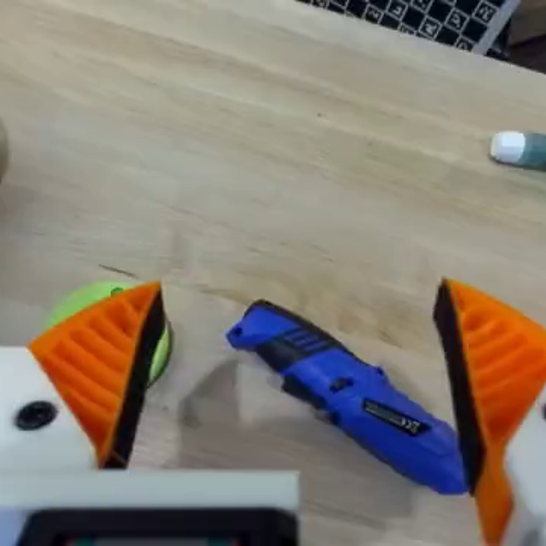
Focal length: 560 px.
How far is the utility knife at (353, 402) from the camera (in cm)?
38.6
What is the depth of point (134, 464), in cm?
40.1
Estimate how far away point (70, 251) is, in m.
0.445
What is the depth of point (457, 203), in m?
0.502
